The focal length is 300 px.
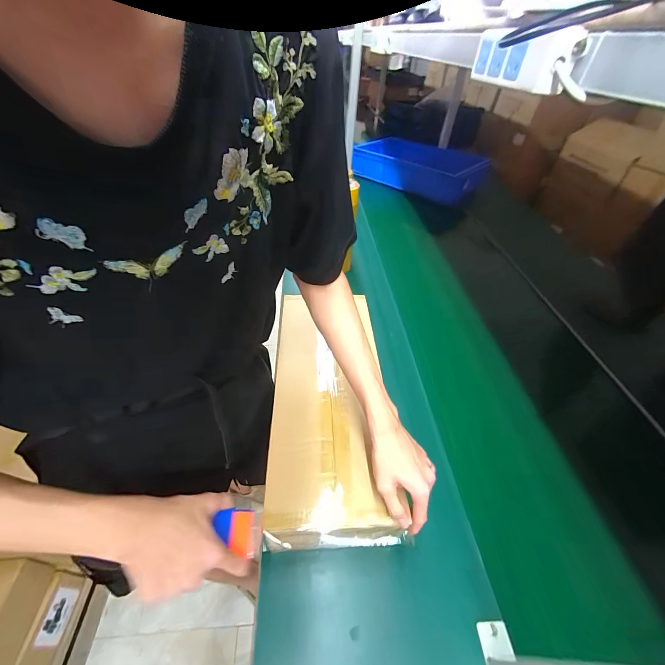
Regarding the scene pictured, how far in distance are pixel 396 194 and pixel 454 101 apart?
1.775ft

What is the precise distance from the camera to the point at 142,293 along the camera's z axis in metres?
0.253

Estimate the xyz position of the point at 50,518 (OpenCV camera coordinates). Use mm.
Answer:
(-240, 159, 255)

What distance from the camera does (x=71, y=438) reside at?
338 mm

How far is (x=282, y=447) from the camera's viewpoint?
0.454 m

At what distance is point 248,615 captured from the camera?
37.37 inches

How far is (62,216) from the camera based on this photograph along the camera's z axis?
0.178 meters

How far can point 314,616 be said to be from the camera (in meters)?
0.431

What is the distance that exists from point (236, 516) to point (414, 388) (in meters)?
0.482

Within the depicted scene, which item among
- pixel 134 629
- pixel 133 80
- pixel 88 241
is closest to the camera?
pixel 133 80

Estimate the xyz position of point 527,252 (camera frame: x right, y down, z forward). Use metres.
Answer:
(1.072, -0.439, 1.644)

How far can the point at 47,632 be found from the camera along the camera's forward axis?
745 millimetres

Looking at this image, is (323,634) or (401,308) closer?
(323,634)

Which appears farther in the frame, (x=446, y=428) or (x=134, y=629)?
(x=134, y=629)

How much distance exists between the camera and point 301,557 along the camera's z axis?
474 mm

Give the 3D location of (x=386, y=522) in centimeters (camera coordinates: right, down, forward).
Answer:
(7.1, 24.6, 38.8)

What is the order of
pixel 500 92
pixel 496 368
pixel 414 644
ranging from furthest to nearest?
pixel 500 92, pixel 496 368, pixel 414 644

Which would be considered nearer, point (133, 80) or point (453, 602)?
point (133, 80)

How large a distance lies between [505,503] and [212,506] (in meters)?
0.504

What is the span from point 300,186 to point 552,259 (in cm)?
166.4

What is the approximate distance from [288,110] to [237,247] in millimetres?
123

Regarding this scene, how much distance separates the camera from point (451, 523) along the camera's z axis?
0.514 metres

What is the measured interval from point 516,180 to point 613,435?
163.8cm
